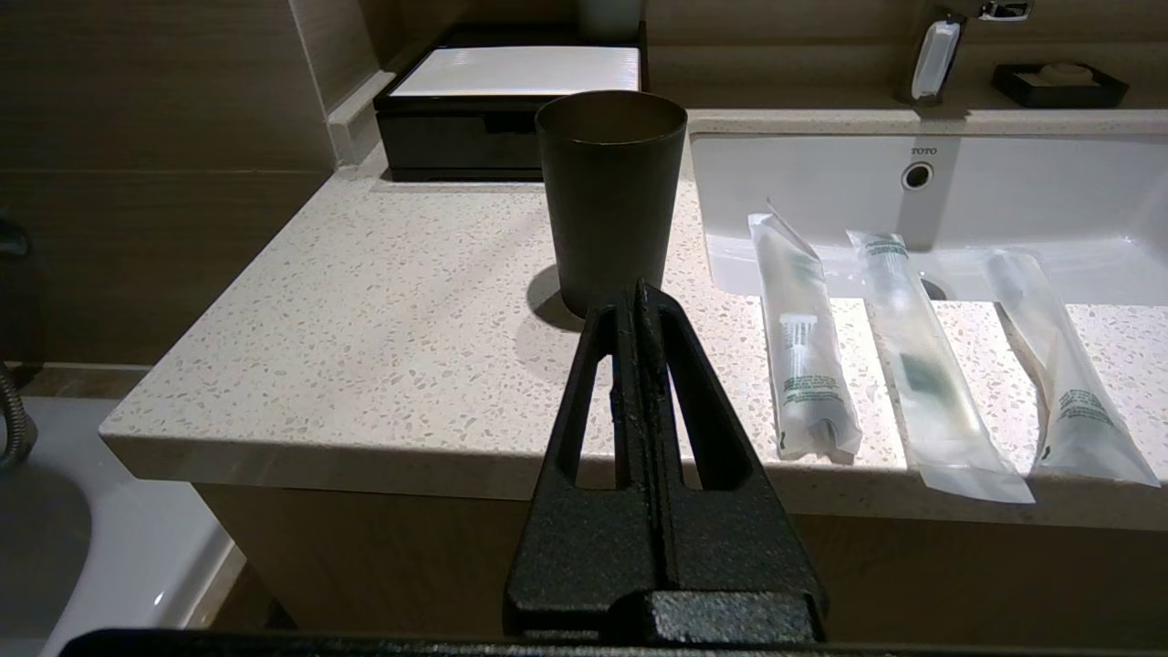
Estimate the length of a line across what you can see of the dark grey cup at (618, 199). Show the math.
Actual size ≈ 6.8 cm
Edge pixels: (549, 210), (676, 191)
Size in the image = sqrt((676 - 549)^2 + (210 - 191)^2) = 128 px
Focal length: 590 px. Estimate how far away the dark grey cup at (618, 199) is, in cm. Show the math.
Distance from the camera = focal length * actual size / size in the image = 590 * 6.8 / 128 = 31.3 cm
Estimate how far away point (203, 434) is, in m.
0.30
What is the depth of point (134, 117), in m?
0.53
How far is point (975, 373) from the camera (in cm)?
31.3
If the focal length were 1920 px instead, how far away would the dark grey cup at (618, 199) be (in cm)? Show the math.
Distance from the camera = focal length * actual size / size in the image = 1920 * 6.8 / 128 = 102.0 cm
